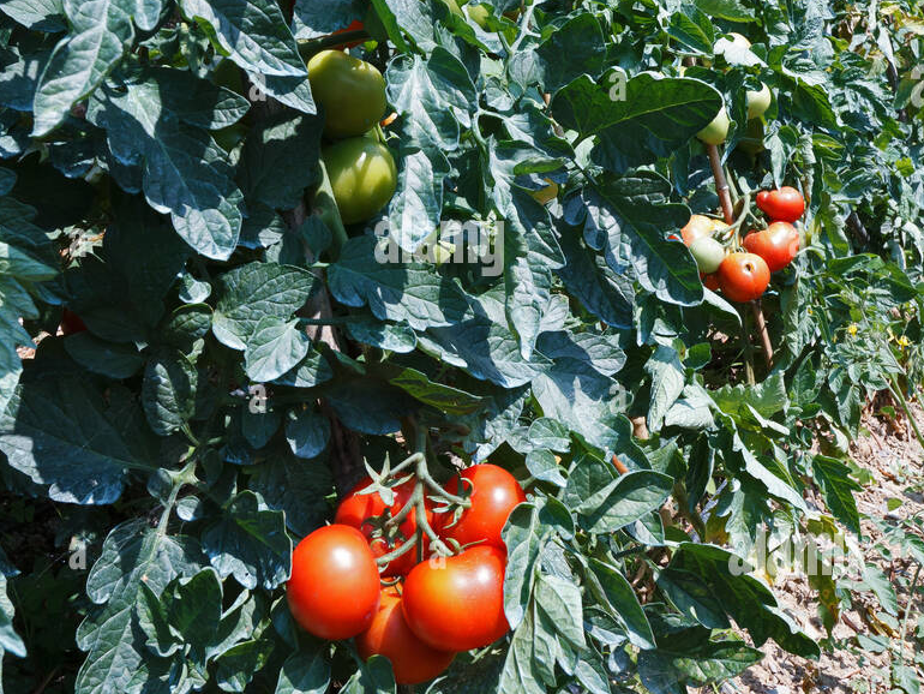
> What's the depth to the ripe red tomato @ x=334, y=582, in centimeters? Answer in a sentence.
From the viewpoint of this photo, the ripe red tomato @ x=334, y=582 is 81.2 centimeters away.
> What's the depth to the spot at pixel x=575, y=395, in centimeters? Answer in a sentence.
From the viewpoint of this photo, the spot at pixel x=575, y=395 is 97.2 centimeters away.
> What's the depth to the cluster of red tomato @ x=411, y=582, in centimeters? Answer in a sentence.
From the viewpoint of this photo, the cluster of red tomato @ x=411, y=582 is 84.0 centimeters away.
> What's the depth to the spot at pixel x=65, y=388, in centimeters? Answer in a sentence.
From the viewpoint of this photo, the spot at pixel x=65, y=388 is 86.4 centimeters away.
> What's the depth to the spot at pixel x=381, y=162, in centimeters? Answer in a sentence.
From the viewpoint of this photo, the spot at pixel x=381, y=162 is 87.8 centimeters away.
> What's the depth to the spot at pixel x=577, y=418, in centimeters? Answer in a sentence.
From the viewpoint of this photo, the spot at pixel x=577, y=418 is 96.6 centimeters away.
